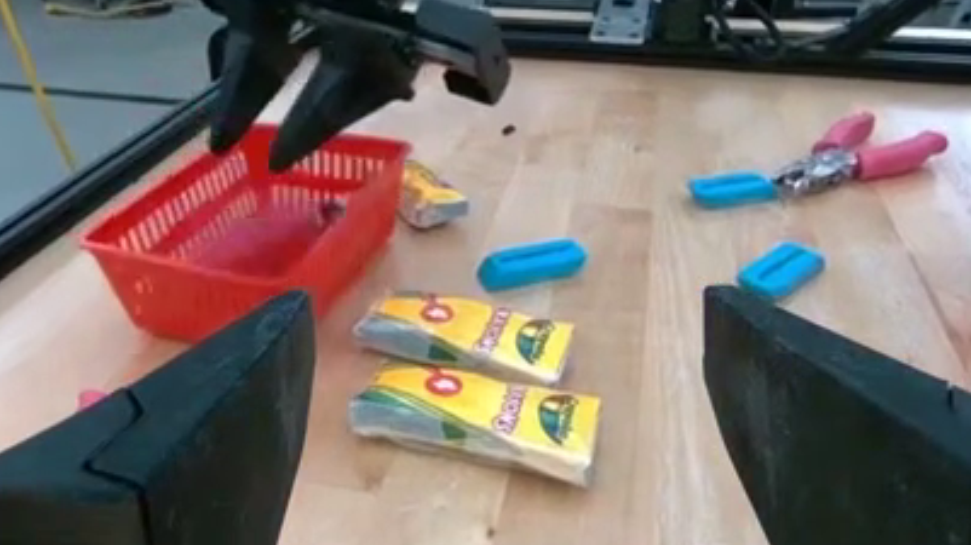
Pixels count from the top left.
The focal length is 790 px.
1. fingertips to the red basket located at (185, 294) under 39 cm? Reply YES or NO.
YES
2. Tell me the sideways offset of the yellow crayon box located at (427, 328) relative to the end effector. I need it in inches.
left 0.5 in
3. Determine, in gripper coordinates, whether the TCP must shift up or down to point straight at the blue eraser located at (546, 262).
down
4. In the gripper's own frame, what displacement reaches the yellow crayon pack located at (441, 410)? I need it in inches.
left 0.3 in, then down 5.2 in, then forward 6.2 in
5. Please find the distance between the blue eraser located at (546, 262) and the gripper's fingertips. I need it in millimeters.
311 mm
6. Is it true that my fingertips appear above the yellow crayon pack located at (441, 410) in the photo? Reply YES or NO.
YES
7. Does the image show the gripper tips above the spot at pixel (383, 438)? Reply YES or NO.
YES
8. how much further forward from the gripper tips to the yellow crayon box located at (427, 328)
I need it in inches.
8.3 in
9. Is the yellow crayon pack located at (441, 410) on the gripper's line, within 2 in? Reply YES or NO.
NO
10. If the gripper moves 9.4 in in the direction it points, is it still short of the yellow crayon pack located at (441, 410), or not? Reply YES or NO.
NO
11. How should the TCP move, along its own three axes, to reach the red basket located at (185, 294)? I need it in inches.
left 4.8 in, then down 4.5 in, then forward 8.5 in
